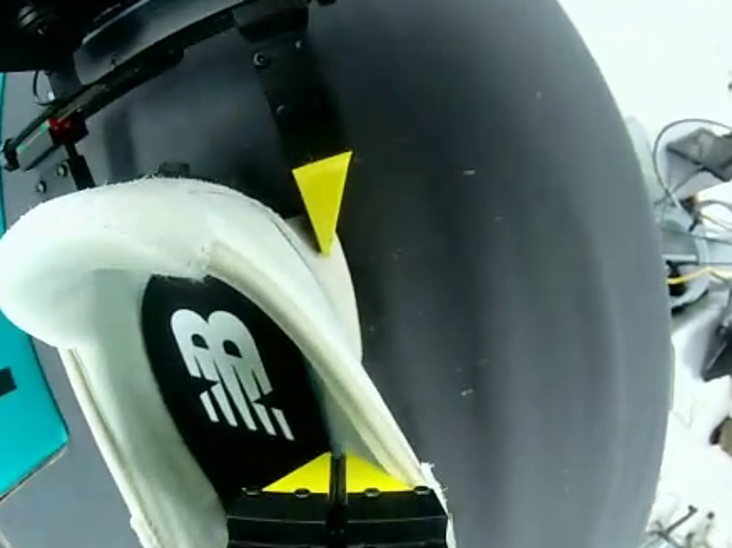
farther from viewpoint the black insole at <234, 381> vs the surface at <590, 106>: The surface at <590, 106>
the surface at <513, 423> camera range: 6.4 inches
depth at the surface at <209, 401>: 4.6 inches
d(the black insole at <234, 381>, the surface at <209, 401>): 0.6 inches
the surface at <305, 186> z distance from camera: 4.4 inches
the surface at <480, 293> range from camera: 6.2 inches
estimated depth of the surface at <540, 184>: 6.2 inches
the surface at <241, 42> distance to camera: 5.8 inches
